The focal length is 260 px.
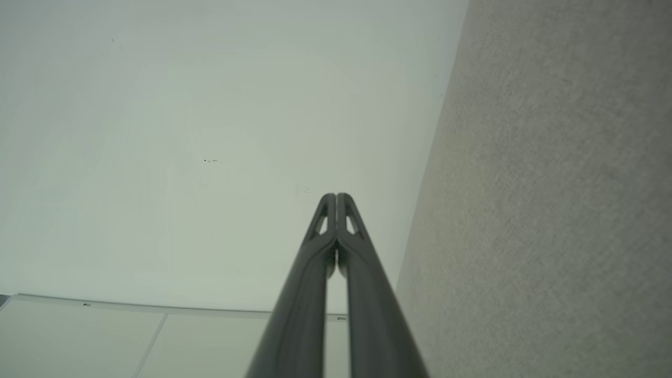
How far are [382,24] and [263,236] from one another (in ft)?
2.164

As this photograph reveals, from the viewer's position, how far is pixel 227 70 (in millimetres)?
540

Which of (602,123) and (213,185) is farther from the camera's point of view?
(213,185)

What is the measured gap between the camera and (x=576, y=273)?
0.148 metres

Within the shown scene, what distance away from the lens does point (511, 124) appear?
20.8cm

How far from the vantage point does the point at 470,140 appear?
277 mm

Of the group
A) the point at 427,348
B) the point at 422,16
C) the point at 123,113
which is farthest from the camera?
the point at 123,113

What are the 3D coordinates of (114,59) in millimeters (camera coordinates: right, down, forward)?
(-469, -272, 527)

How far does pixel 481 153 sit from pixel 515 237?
9.0cm

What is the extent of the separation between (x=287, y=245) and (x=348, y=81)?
1.799 feet

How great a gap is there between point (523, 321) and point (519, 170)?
116 millimetres

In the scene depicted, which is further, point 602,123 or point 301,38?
point 301,38

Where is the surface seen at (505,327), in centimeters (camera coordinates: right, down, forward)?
(14.5, 12.0, 21.1)

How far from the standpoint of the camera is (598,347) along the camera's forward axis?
5.25 inches

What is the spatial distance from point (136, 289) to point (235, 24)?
1088mm

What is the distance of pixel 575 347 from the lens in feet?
0.484

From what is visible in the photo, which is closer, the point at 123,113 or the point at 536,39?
the point at 536,39

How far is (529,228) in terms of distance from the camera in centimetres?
18.6

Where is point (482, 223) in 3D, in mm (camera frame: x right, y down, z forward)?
(145, 37, 248)

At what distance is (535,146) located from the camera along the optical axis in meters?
0.182

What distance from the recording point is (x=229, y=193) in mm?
726

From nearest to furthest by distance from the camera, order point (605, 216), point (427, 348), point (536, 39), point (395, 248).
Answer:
point (605, 216), point (536, 39), point (427, 348), point (395, 248)
